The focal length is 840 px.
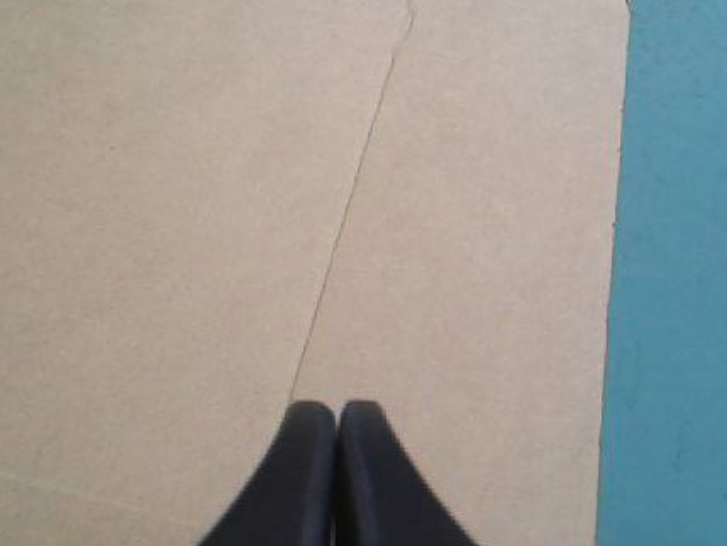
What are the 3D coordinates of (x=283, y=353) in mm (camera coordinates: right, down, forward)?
(-27, 27, 282)

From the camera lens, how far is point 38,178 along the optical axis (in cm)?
32.5

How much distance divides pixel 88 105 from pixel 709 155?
252 mm

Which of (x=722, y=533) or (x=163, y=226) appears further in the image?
(x=163, y=226)

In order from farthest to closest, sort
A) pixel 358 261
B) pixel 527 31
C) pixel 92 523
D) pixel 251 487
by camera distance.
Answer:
1. pixel 527 31
2. pixel 358 261
3. pixel 92 523
4. pixel 251 487

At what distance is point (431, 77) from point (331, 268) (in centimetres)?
10.9

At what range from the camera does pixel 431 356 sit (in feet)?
0.928

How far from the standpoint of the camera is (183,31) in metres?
0.375

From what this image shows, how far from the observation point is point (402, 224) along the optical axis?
315 mm

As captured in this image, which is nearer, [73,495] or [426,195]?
[73,495]

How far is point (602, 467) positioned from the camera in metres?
0.263

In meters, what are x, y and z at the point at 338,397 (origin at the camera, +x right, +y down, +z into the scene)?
(-0.008, 0.040, 0.273)

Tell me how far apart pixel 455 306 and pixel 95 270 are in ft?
0.426

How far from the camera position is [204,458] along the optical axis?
261mm

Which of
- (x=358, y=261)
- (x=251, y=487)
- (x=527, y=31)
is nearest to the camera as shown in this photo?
(x=251, y=487)

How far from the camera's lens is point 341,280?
300 mm

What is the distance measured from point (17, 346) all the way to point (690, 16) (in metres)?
0.315

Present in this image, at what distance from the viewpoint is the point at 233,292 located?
296 millimetres

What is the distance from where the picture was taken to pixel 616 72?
362 mm

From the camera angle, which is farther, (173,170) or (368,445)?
(173,170)

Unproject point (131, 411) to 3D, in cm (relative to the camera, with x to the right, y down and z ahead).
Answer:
(-7.5, 4.5, 27.0)

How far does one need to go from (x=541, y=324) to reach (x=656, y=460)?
55mm

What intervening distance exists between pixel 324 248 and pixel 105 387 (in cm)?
9.1
